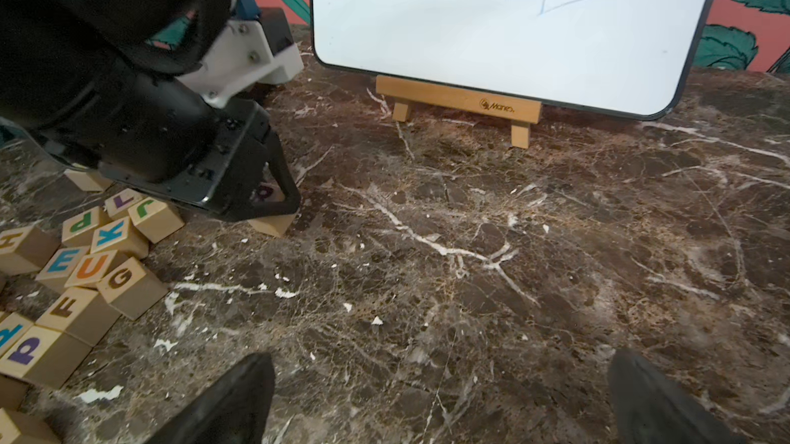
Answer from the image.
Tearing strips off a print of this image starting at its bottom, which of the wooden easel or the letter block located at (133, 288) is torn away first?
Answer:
the letter block
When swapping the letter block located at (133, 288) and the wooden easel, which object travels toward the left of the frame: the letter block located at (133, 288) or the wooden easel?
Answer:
the wooden easel
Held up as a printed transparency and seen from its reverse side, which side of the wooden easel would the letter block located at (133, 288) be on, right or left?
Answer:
right
